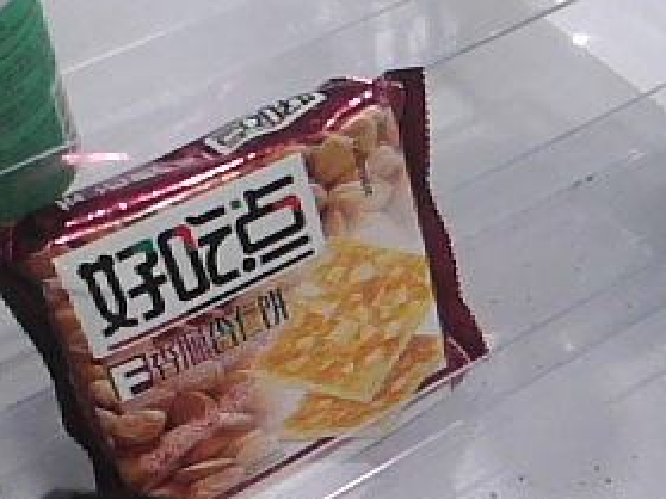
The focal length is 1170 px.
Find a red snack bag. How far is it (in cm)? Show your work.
Location: (235, 304)
Endpoints: (58, 389), (438, 215)
Size in pixels = √((438 − 58)² + (389 − 215)²) = 418 px
True size ≈ 13.7 cm
Distance = focal length × true size ÷ size in pixels = 1170 × 13.7 ÷ 418 = 38.3 cm
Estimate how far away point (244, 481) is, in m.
0.39
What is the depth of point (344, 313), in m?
0.38
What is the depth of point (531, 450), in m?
0.43
